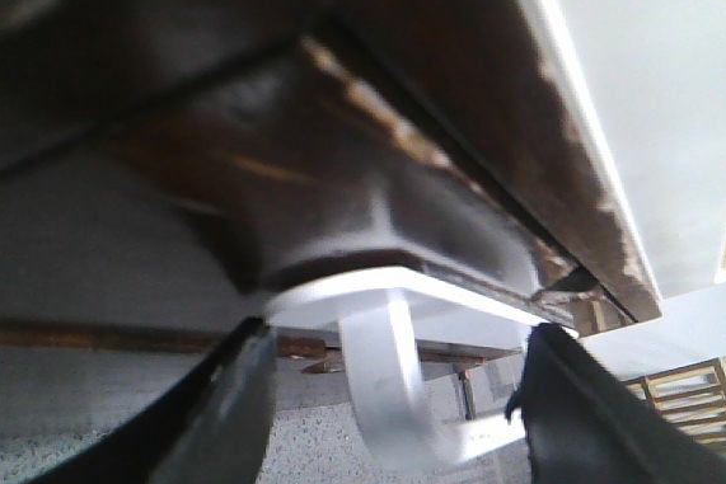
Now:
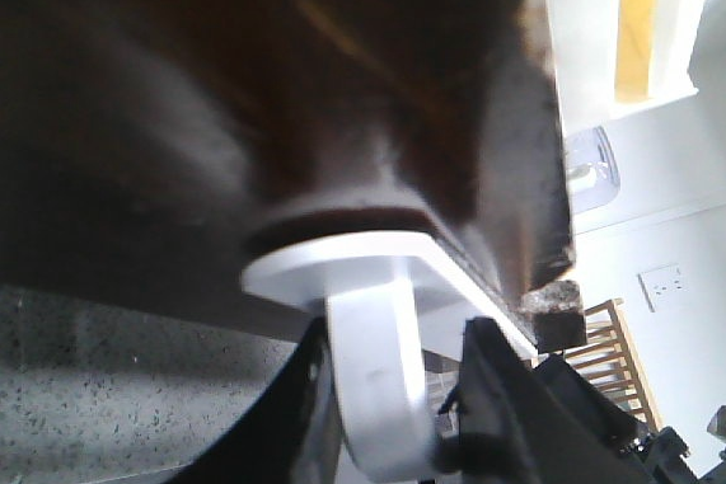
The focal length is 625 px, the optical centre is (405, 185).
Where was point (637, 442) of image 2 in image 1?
out of view
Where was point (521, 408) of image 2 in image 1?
on the gripper
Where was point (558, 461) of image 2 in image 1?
on the gripper
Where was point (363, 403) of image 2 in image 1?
moved
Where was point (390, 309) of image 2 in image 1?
moved
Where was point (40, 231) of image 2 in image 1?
out of view
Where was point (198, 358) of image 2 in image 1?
out of view
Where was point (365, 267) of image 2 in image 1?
moved
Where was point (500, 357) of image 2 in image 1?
on the gripper
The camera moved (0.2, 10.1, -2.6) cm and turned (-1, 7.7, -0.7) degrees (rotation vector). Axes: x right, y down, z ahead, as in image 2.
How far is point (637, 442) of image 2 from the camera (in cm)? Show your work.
Same point in image 1: out of view, so can't triangulate
Estimated depth ≈ 42.5 cm
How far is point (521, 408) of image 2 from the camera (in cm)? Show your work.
Same point in image 1: it moves with the camera, so can't triangulate
Estimated depth ≈ 8.3 cm
